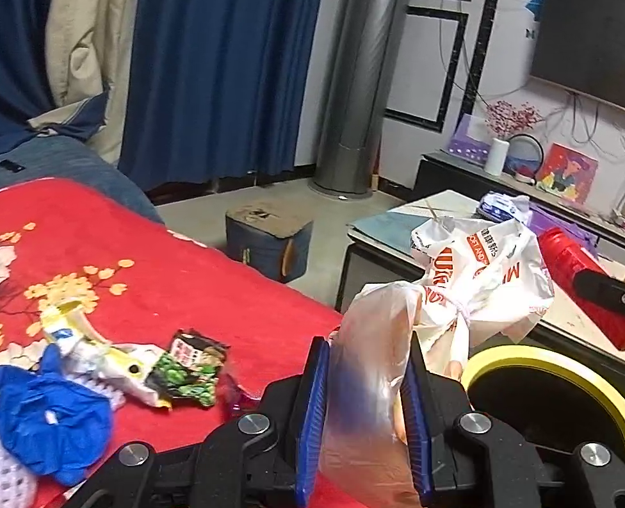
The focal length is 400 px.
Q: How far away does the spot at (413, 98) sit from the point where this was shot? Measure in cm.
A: 233.7 cm
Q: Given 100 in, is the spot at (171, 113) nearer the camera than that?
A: yes
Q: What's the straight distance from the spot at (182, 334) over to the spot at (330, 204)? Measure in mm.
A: 2085 mm
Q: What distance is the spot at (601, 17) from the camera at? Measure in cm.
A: 136.6 cm
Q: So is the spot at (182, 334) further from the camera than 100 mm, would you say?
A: yes
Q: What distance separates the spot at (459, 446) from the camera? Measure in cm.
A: 6.8 cm
